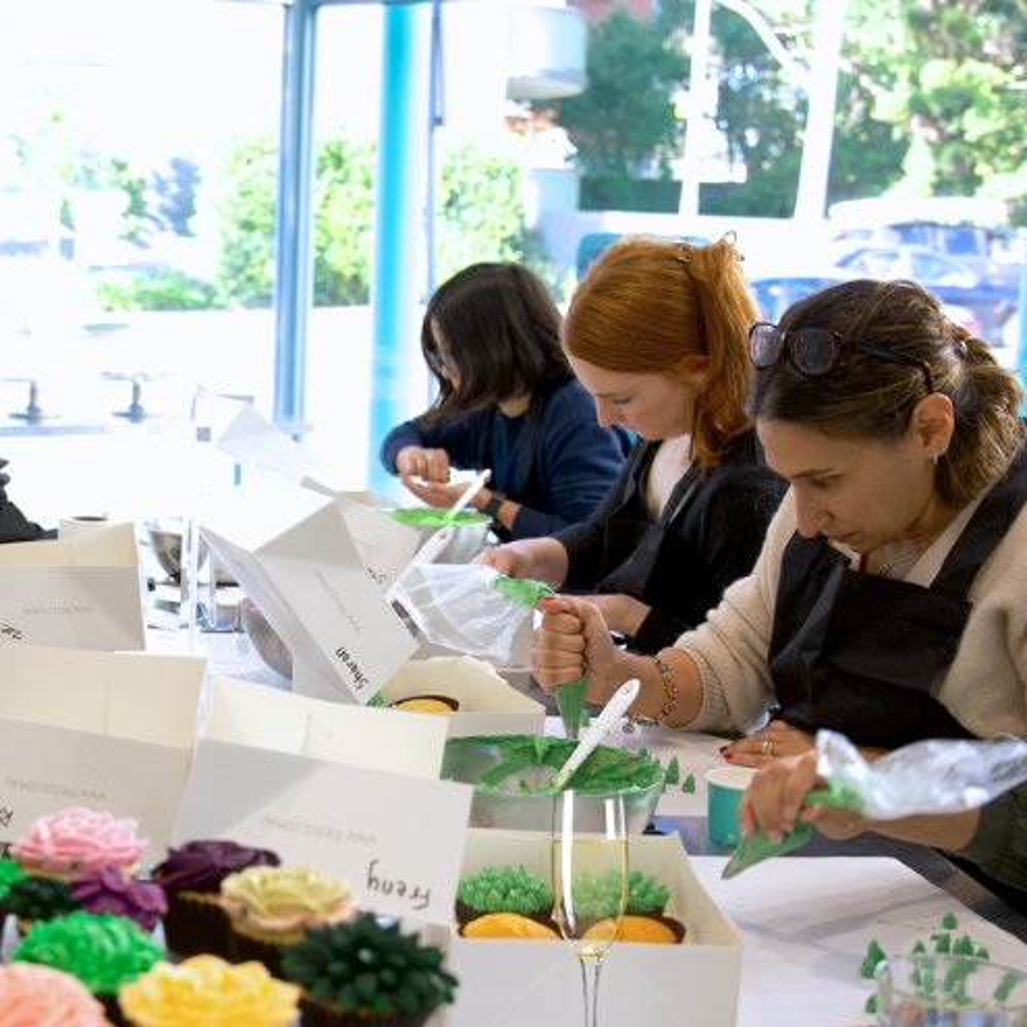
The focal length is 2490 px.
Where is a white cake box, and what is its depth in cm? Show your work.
Location: (633, 984)
Edge pixels: (447, 965), (739, 978)
Apparent size = √((739 - 447)² + (978 - 965)²) = 292 px
Actual size ≈ 16.0 cm
Depth = focal length · actual size / apparent size = 2490 · 16.0 / 292 = 136.4 cm
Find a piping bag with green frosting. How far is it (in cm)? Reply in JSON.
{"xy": [899, 785], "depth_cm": 133.0}
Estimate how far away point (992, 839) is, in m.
1.678
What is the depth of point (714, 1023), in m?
1.362
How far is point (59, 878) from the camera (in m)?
1.265
